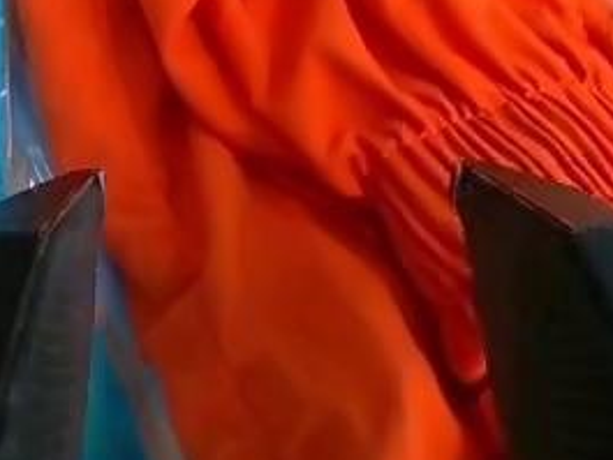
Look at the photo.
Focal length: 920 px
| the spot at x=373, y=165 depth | 12 centimeters. |
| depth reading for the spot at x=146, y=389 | 11 centimeters. |
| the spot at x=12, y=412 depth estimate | 6 centimeters. |
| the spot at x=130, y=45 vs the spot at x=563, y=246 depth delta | 4 centimeters. |
